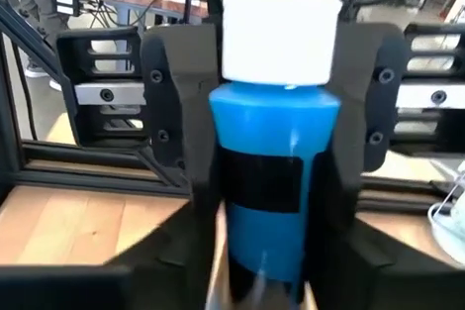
up/down move to align with the bottle near 274,110 (tool frame): 3.8cm up
distance from camera to the bottle near 274,110: 7.1cm
